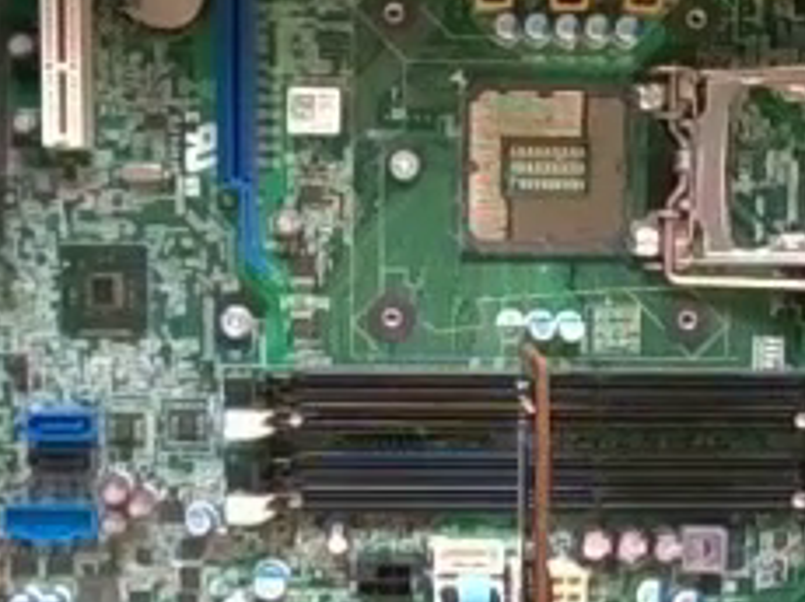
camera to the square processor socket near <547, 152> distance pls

Around 34.3 centimetres.

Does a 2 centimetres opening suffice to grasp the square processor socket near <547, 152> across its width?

No.

